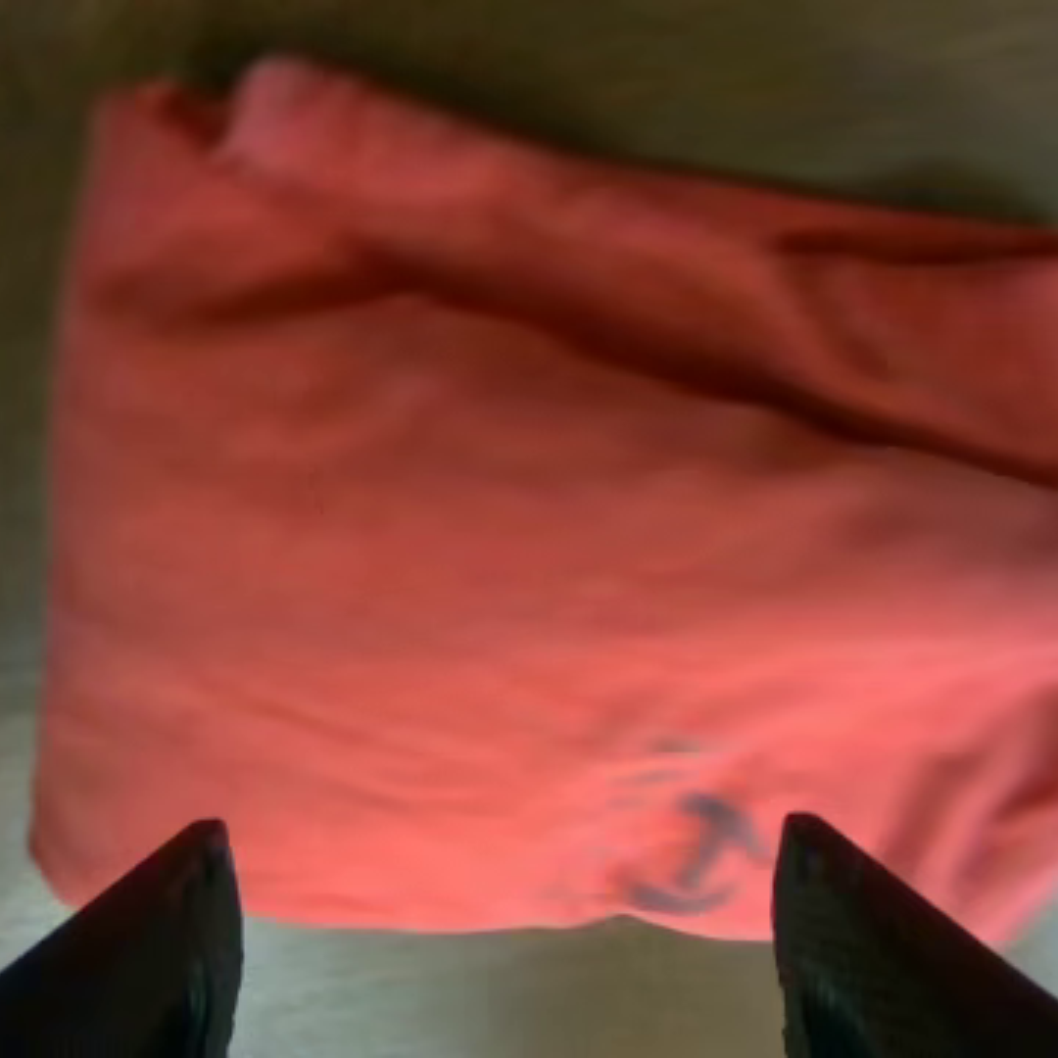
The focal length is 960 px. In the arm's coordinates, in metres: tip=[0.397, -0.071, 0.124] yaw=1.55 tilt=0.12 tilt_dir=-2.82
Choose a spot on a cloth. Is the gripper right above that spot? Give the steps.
Cloth: at (586, 559)
Going straight down, the gripper lands at: (530, 517)
Gap right in the image ≈ 0.012 m
Gap up in the image ≈ -0.008 m
Image right, in the arm's axes = (cos(yaw), sin(yaw)) = (cos(1.55), sin(1.55)) = (0.021, 1.000)
Image up, in the arm's axes = (-sin(yaw), cos(yaw)) = (-1.000, 0.021)
Move = gap right * image right + gap up * image up = 0.012 * (0.021, 1.000) + (-0.008) * (-1.000, 0.021) = (0.008, 0.012) m
Goal = tip + move = (0.397, -0.071) + (0.008, 0.012) = (0.405, -0.059) m
Distance to move = sqrt(0.008^2 + 0.012^2) = 0.014 m
Lined up (within 0.02 m)? 0.014 < 0.02, so yes
